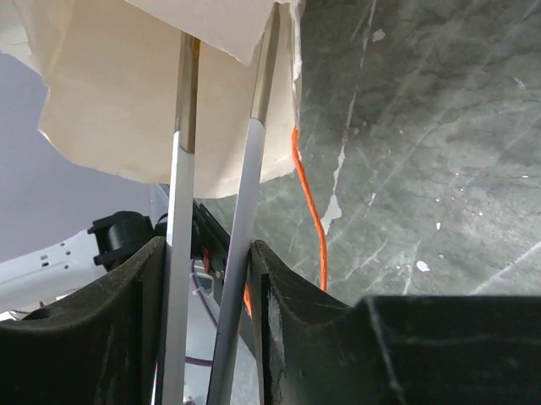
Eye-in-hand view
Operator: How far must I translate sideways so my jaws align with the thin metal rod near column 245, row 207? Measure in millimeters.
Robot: right by 14 mm
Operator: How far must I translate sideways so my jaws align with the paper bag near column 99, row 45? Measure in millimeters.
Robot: left by 68 mm
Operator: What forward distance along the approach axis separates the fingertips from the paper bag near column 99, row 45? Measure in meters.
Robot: about 0.127 m
